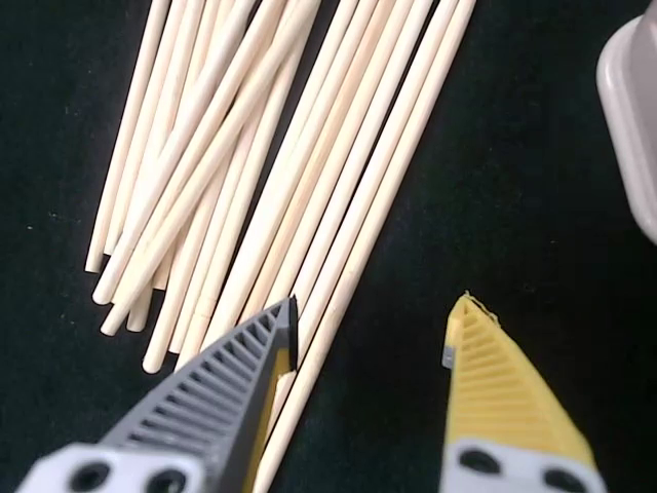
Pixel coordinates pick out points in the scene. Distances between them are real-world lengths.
Pixel (206, 211) and pixel (141, 283) sit about 3.4 centimetres from each other.
The depth of pixel (554, 48) is 14.4 centimetres.
The distance from pixel (630, 236) to pixel (554, 48) is 6.1 centimetres.
Of the two, pixel (206, 211) and pixel (485, 408), the one nearest the camera is pixel (485, 408).
